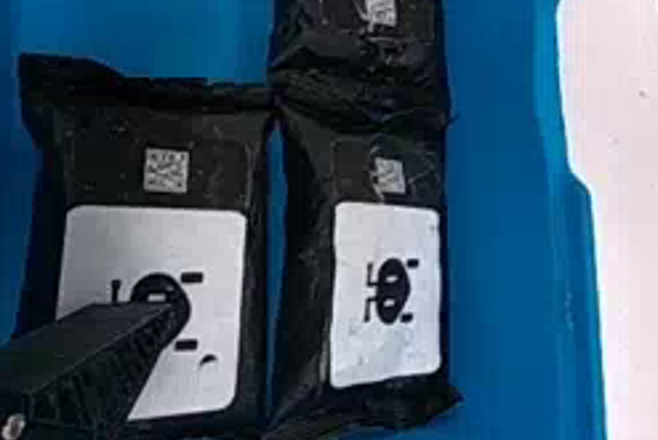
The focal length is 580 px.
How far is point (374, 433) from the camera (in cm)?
22.9
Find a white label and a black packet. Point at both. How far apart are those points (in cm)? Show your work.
White label: pixel (387, 236), depth ≈ 22.6 cm
Black packet: pixel (150, 188), depth ≈ 18.9 cm
Difference in the image plane ≈ 8.1 cm
Depth difference = 22.6 - 18.9 = 3.7 cm
Total distance = √(difference in the image plane² + depth difference²) = √(8.1² + 3.7²) = 8.9 cm
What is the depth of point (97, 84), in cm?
18.8
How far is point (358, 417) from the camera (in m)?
0.215
